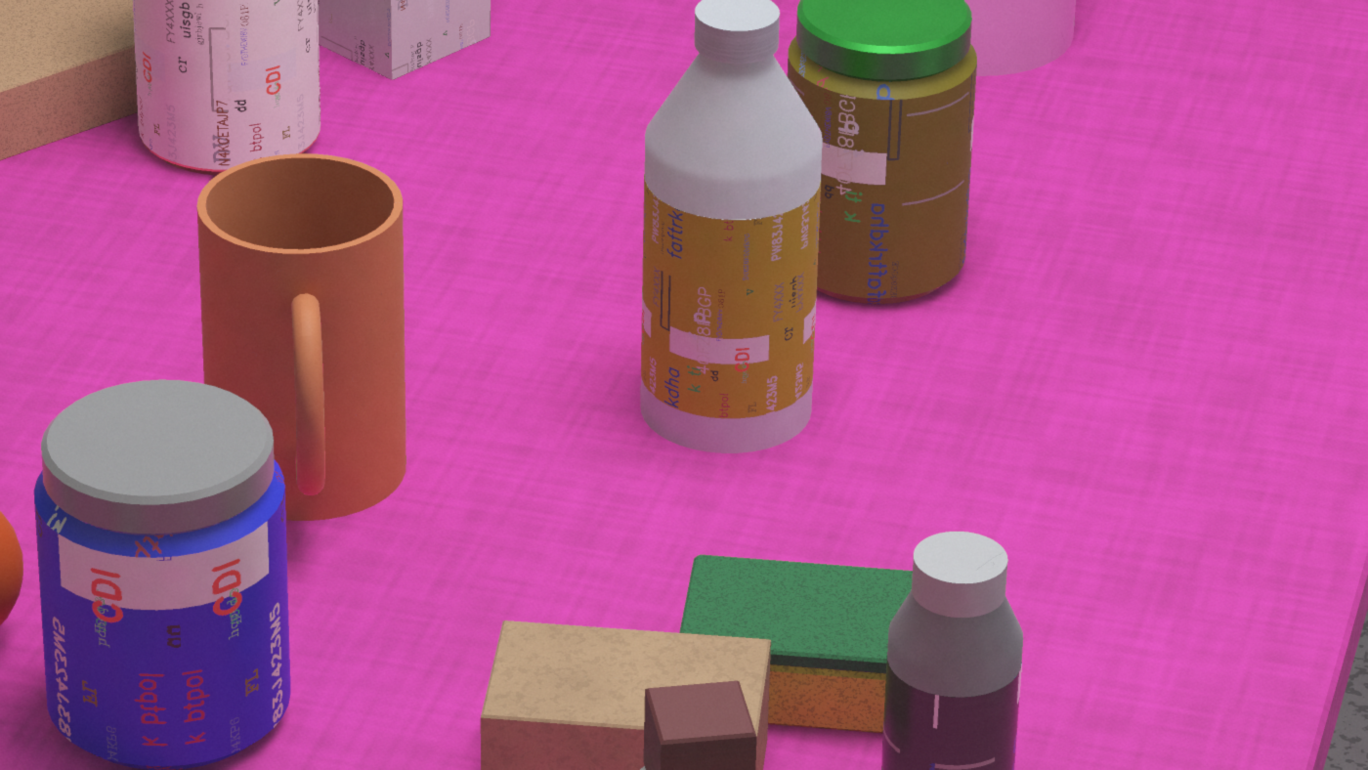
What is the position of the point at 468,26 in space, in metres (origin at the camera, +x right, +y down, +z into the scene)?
(-0.091, -0.152, 1.979)

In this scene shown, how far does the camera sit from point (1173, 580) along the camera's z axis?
1.646m

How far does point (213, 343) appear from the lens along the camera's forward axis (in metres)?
1.649

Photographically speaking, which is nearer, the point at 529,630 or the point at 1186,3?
the point at 529,630

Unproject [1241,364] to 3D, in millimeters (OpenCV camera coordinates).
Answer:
(212, -8, 1773)

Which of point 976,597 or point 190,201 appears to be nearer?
point 976,597

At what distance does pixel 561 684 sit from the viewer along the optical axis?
4.960 feet

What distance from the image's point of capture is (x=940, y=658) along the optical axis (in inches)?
58.26

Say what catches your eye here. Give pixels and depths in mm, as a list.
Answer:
- box (599, 692): 1508 mm
- cube (699, 728): 1305 mm

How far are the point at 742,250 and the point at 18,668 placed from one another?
29.8cm

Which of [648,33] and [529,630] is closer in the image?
[529,630]

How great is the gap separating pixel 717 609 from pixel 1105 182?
394 millimetres

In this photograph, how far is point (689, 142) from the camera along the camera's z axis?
165.7 cm

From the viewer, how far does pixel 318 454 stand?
1.613m

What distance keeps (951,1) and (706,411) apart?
0.197 m

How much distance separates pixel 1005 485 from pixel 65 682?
367 millimetres

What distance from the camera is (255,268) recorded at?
5.304 ft

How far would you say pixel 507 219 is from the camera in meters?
1.858
